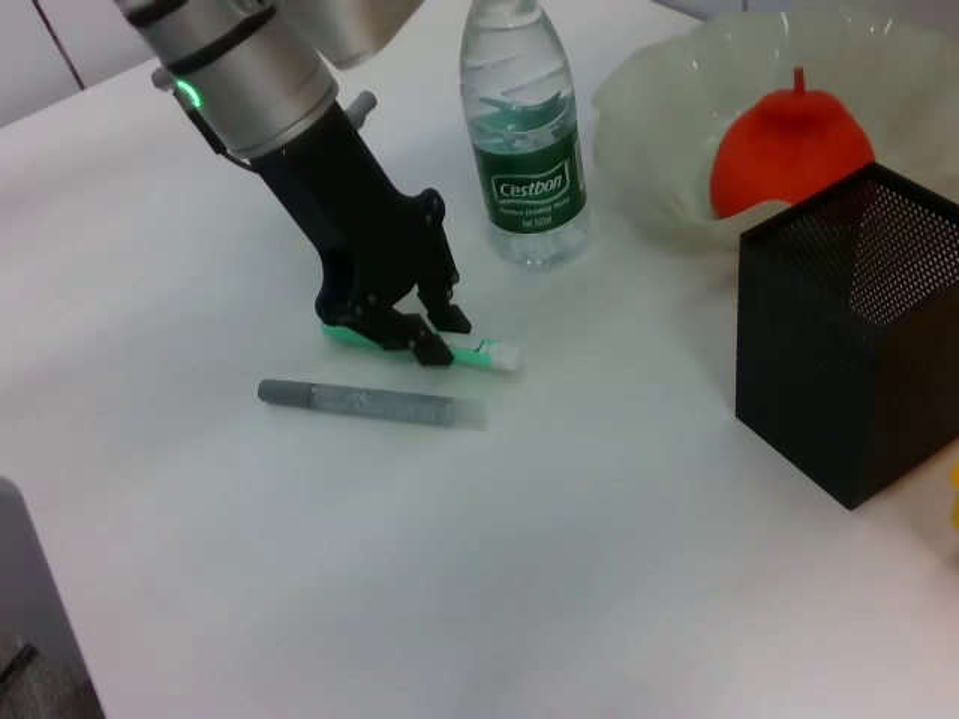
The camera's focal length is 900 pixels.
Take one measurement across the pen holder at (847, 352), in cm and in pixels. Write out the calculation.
True span ~ 13.7 cm
Edge pixels: (847, 179), (847, 507)
Span in pixels = 507 - 179 = 328 px
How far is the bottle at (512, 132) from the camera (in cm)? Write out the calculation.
True span ~ 5.7 cm
Edge pixels: (472, 139), (577, 123)
Span in pixels = sqrt((577 - 472)**2 + (139 - 123)**2) = 106 px
Distance = focal length * true span / span in pixels = 900 * 5.7 / 106 = 48.4 cm
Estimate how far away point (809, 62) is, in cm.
58.0
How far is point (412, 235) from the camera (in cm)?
44.2
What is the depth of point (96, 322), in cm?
58.5
